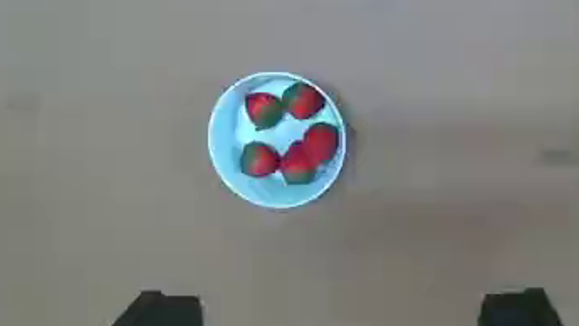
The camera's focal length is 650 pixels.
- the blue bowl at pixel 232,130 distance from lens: 582 millimetres.
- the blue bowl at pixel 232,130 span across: 120 millimetres.
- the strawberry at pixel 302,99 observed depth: 565 millimetres.
